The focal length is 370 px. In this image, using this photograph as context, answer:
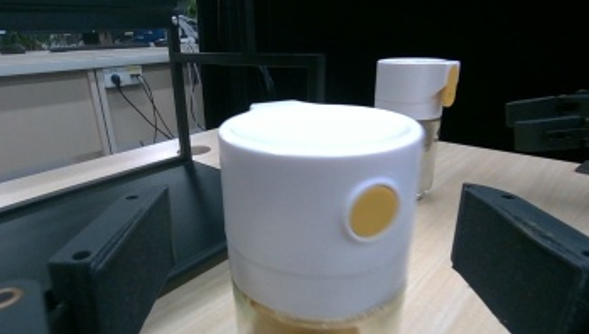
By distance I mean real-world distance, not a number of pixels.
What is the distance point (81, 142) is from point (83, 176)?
3.870 ft

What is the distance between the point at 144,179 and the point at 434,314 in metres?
0.28

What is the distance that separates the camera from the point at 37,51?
4.902 feet

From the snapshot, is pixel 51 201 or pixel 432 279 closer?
pixel 432 279

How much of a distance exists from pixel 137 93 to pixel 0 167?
1.882 feet

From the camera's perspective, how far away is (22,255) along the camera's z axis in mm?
230

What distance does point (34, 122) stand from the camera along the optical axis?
126.9cm

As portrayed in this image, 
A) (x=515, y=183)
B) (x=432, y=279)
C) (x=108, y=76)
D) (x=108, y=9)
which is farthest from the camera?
(x=108, y=76)

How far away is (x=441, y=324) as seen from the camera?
0.639 feet

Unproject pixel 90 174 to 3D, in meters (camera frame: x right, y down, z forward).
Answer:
(-0.227, 0.008, 0.399)

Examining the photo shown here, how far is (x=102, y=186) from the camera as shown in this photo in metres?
0.34

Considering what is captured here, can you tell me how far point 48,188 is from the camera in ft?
1.20

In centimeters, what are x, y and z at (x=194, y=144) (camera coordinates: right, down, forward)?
(-13.8, -3.1, 50.5)

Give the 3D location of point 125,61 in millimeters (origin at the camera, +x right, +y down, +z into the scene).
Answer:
(-690, -431, 1485)

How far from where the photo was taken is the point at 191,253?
230 mm

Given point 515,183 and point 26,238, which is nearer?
point 26,238

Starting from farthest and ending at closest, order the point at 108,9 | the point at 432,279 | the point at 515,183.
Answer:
the point at 515,183, the point at 108,9, the point at 432,279

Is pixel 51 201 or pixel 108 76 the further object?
pixel 108 76

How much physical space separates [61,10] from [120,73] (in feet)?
4.50

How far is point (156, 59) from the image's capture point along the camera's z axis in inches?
62.24

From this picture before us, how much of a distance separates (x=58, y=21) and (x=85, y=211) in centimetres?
14.4

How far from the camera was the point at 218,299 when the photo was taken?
0.20 metres

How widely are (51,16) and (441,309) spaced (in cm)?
31.7
